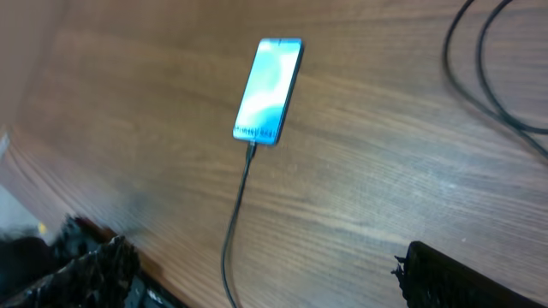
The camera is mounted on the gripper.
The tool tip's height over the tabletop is 9.8 inches.
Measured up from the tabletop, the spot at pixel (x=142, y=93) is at 0.0 inches.
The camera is 13.4 inches above the tabletop.
